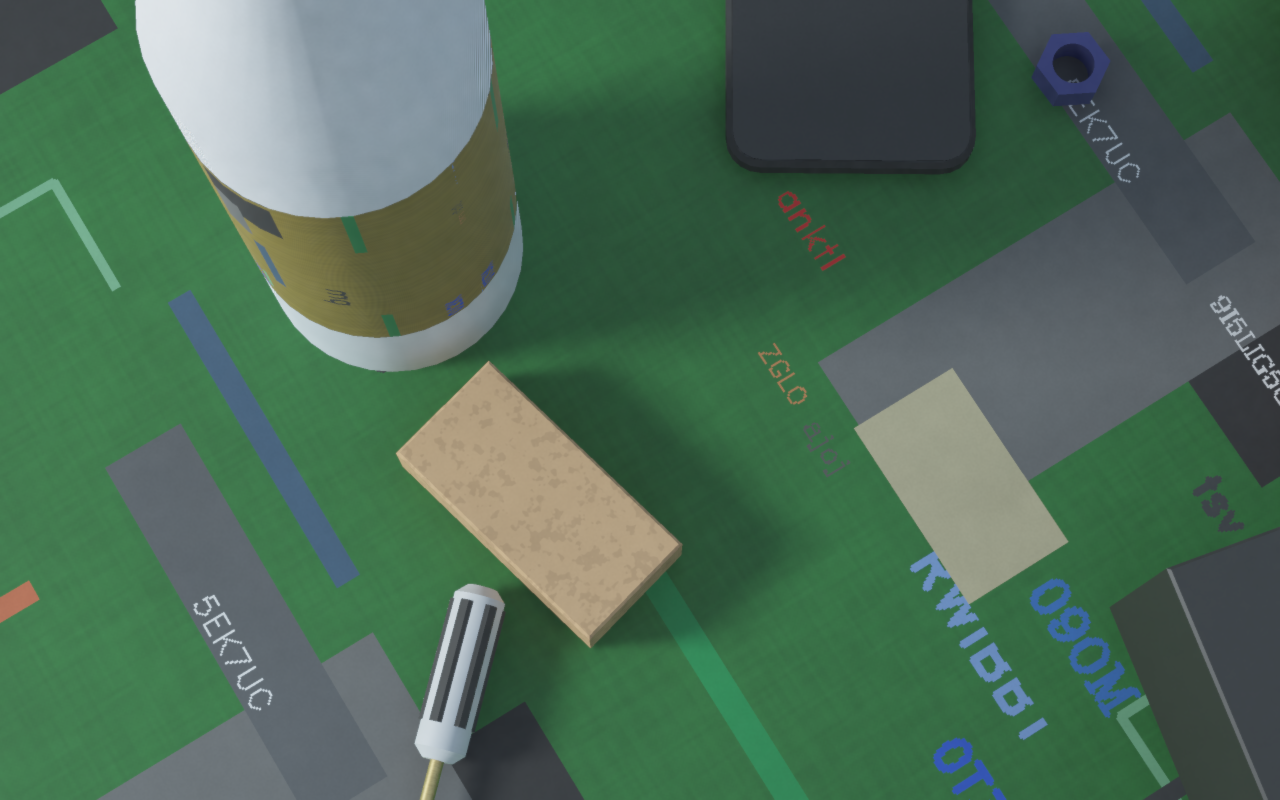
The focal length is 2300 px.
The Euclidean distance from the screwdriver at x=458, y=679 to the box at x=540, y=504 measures 0.054 m.
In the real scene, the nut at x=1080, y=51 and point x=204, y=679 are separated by 0.319 m, point to point.
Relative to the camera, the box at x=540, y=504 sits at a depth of 0.647 m.
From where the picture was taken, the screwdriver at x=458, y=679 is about 0.641 m away.
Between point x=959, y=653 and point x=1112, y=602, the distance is 0.047 m.
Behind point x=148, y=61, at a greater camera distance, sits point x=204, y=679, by 0.158 m.
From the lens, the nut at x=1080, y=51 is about 0.693 m away.
